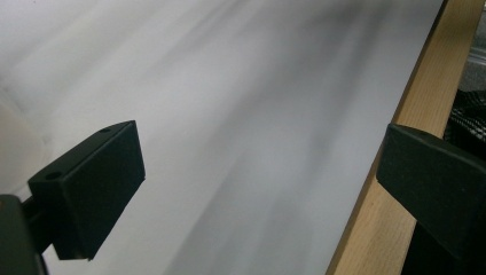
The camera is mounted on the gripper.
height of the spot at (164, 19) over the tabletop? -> ~0.0 cm
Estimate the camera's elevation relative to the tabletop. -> ~13.5 cm
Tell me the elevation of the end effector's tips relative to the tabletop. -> ~3.8 cm
